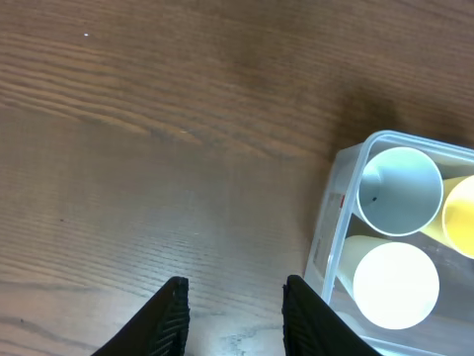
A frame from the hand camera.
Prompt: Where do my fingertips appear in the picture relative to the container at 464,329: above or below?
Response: above

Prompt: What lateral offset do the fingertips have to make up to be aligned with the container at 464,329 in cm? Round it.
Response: right by 28

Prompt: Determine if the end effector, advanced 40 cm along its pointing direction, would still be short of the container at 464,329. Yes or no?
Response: no

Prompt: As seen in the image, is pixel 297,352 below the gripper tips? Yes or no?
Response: yes

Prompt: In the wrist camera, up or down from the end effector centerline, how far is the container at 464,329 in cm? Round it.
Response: down by 25

